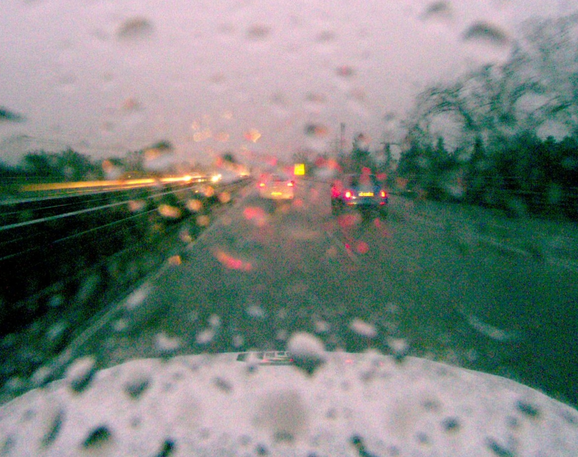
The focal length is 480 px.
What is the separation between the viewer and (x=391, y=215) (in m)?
15.6

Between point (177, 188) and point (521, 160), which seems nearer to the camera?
point (177, 188)

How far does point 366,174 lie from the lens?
1560 cm

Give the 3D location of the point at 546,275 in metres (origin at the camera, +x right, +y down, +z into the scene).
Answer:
(3.75, 0.65, 7.28)

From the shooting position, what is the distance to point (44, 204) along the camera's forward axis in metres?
8.51

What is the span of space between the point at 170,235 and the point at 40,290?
616 centimetres

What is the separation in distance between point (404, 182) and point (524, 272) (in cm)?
838

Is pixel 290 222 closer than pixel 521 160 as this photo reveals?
Yes

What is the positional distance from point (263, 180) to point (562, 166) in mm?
15162

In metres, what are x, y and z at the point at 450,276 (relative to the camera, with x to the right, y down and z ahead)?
(2.29, 0.65, 7.08)

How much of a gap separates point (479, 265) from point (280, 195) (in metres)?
14.8

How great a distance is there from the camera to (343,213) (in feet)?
51.0

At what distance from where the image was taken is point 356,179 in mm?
15547

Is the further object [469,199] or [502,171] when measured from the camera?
[502,171]

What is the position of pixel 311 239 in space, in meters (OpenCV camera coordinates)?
(0.49, 0.22, 11.34)

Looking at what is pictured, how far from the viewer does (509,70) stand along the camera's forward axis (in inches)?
1303

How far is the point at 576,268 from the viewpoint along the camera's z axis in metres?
7.72

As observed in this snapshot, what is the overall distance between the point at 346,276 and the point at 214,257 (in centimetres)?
269

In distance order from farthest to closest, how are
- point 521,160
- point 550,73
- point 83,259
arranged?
point 550,73 > point 521,160 > point 83,259

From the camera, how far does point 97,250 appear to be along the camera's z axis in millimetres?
8262

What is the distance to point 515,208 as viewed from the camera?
63.7 ft

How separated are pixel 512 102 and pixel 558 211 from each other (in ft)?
50.1

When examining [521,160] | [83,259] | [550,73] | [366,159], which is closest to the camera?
[83,259]
